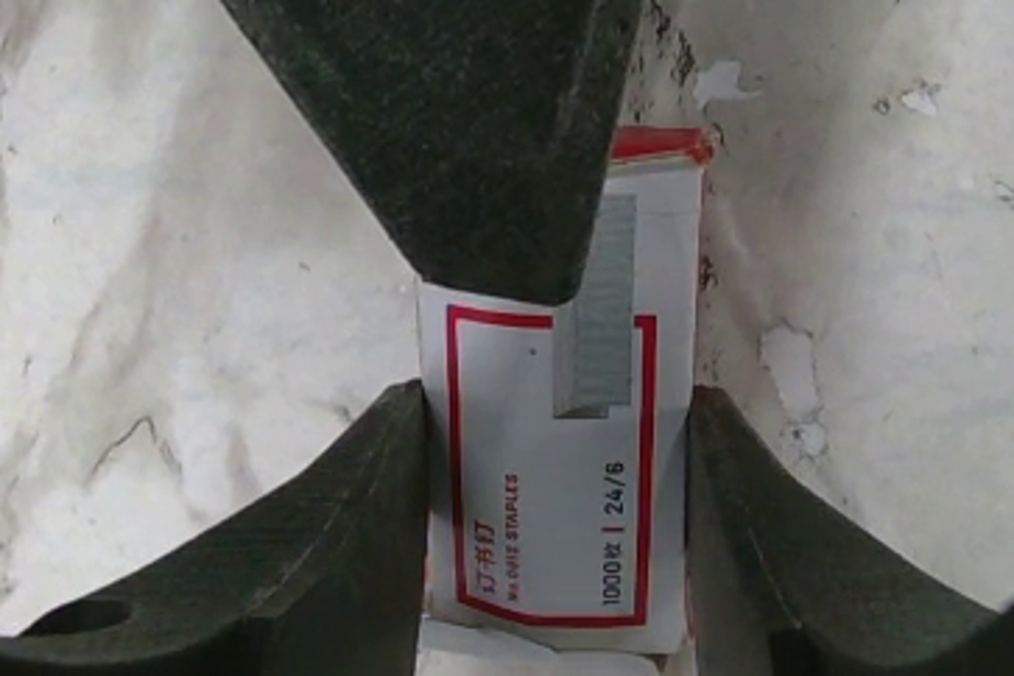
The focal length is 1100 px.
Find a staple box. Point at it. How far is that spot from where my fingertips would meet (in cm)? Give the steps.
Where the fingertips would meet: pixel (560, 414), depth ≈ 14.9 cm
Staple box: pixel (546, 554), depth ≈ 14.1 cm
Ahead = object depth - fingertip depth = 14.1 - 14.9 = -0.8 cm
Right of the fingertips ≈ -0.1 cm
Down from the fingertips ≈ 1.7 cm
Total distance = √(ahead² + right² + down²) = √((-0.8)² + (-0.1)² + 1.7²) = 1.9 cm
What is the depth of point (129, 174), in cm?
17.9
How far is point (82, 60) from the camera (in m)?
0.18
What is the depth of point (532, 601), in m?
0.14
